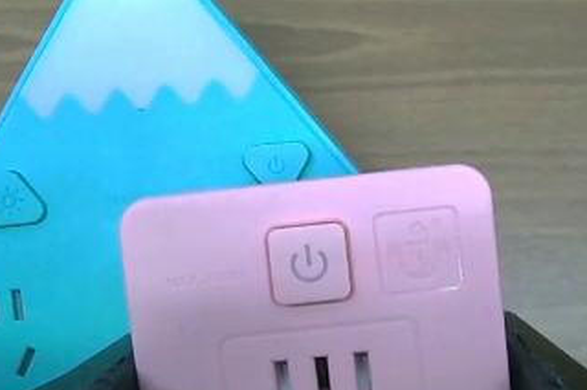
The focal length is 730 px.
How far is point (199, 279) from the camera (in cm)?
11.3
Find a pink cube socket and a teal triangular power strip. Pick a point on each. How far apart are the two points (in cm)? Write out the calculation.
Pink cube socket: pixel (318, 319), depth ≈ 11.2 cm
Teal triangular power strip: pixel (143, 96), depth ≈ 17.4 cm
Gap across the image ≈ 6.5 cm
Depth gap = 17.4 - 11.2 = 6.2 cm
Distance = √(gap across the image² + depth gap²) = √(6.5² + 6.2²) = 9.0 cm
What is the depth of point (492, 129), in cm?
22.1
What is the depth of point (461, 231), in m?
0.112
